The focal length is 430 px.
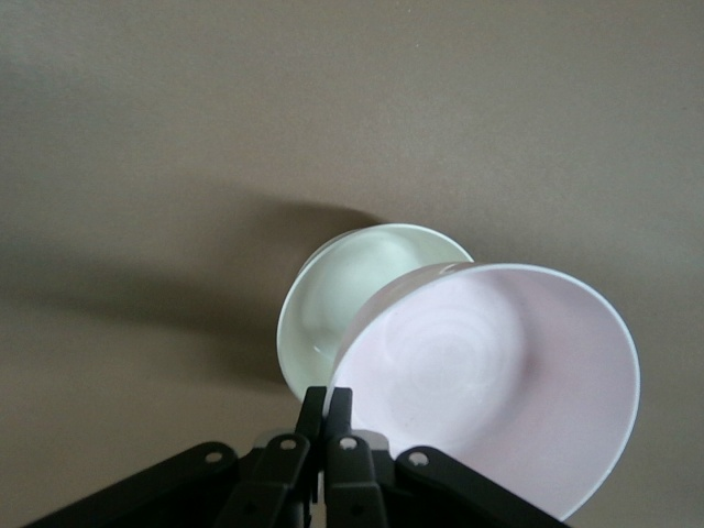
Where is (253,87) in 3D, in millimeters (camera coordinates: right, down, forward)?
(-52, -92, 215)

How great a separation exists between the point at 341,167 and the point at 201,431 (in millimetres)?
181

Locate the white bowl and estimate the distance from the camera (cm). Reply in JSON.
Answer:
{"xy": [342, 288], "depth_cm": 24.5}

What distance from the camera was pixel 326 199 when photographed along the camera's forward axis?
9.44 inches

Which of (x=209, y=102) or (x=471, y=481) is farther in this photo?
(x=209, y=102)

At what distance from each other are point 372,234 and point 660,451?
0.327m

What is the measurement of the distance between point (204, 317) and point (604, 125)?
0.894ft

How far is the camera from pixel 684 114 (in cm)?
28.0

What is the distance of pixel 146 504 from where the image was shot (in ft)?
0.306

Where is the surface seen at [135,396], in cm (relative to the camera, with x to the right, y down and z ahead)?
(-12.7, 7.4, 24.6)

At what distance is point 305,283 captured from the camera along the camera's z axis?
0.236 m

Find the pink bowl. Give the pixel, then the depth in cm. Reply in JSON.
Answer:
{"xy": [495, 385], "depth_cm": 18.9}

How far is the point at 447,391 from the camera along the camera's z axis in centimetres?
19.0

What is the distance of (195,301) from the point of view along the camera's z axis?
0.238 m

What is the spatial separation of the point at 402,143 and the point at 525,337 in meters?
0.126

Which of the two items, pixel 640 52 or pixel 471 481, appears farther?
pixel 640 52

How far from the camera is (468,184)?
257 millimetres

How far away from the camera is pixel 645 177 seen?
286 millimetres

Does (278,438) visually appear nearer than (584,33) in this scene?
Yes
